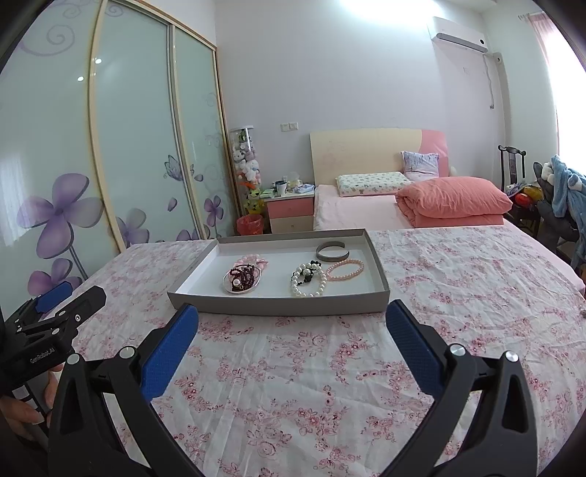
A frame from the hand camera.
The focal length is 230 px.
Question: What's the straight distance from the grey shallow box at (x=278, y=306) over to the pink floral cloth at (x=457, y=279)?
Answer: 28.8 cm

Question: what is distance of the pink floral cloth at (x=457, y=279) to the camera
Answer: 29.2 cm

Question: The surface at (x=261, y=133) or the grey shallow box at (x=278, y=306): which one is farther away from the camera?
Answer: The surface at (x=261, y=133)

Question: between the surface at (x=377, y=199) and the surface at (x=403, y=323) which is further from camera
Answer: The surface at (x=377, y=199)

